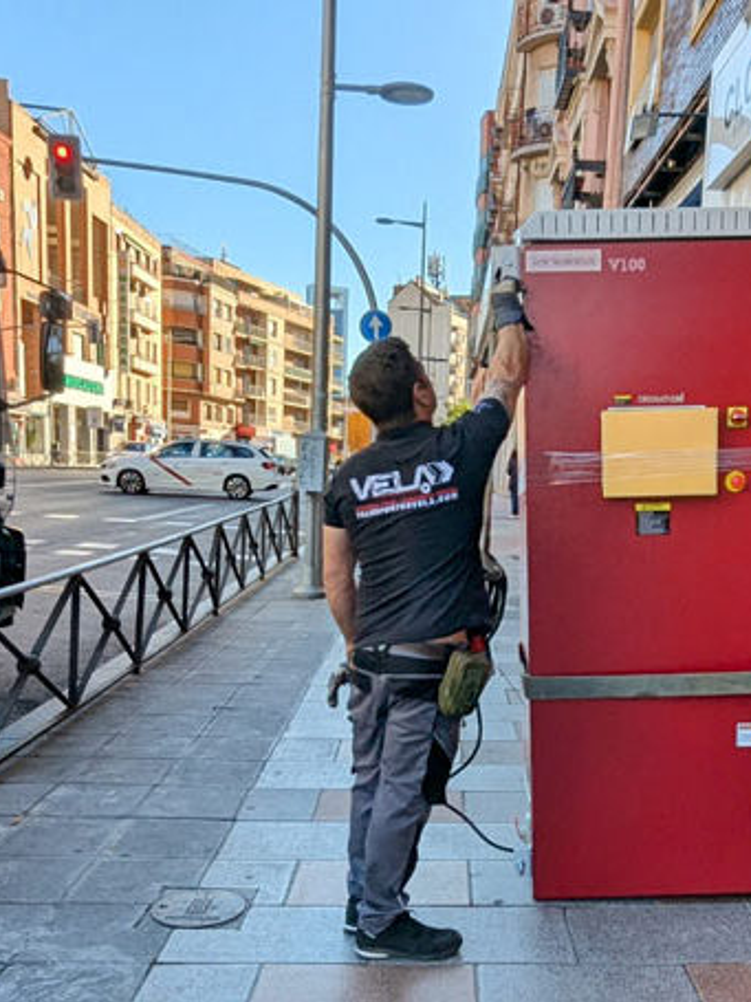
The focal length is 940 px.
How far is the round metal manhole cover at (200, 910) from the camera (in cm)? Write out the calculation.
Edge pixels: (149, 907), (249, 907)
Real span: about 35.8 cm
Span in pixels = 249 - 149 = 100 px
Distance from the camera = focal length * real span / span in pixels = 940 * 35.8 / 100 = 336.5 cm
